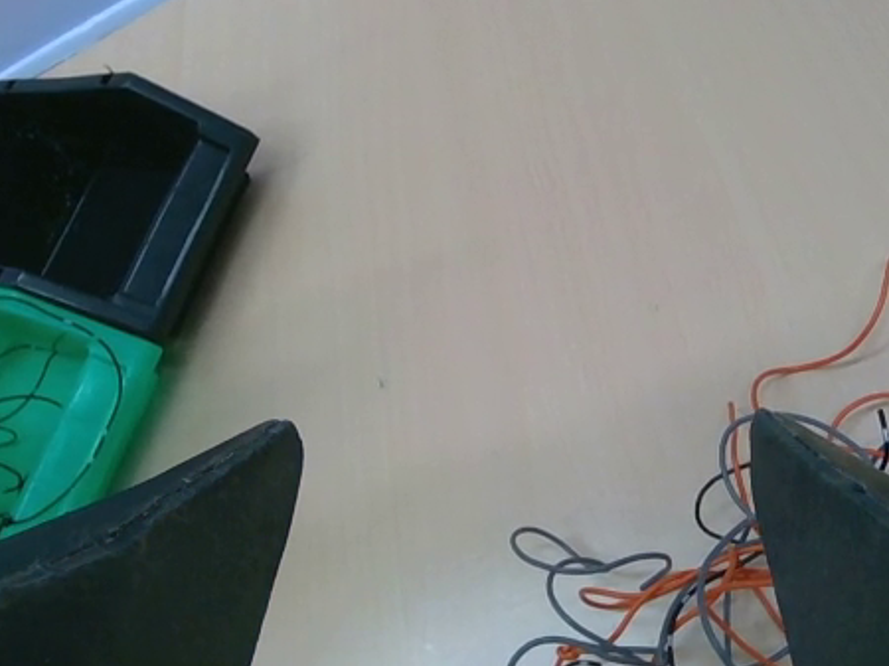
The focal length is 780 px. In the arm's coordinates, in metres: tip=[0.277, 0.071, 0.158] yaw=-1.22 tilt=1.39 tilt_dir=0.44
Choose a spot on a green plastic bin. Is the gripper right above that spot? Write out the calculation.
Green plastic bin: pixel (34, 394)
Going straight down, the gripper lands at: (706, 568)
Offset right in the picture: about -0.371 m
Offset up in the picture: about 0.126 m
Picture right, in the arm's axes = (cos(yaw), sin(yaw)) = (cos(-1.22), sin(-1.22)) = (0.344, -0.939)
Picture up, in the arm's axes = (-sin(yaw), cos(yaw)) = (0.939, 0.344)
Move = offset right * picture right + offset up * picture up = -0.371 * (0.344, -0.939) + 0.126 * (0.939, 0.344) = (-0.009, 0.392) m
Target = tip + move = (0.277, 0.071) + (-0.009, 0.392) = (0.268, 0.463) m
Distance to move = sqrt((-0.009)^2 + 0.392^2) = 0.392 m
Lined up (within 0.02 m)? 0.392 >= 0.02, so no
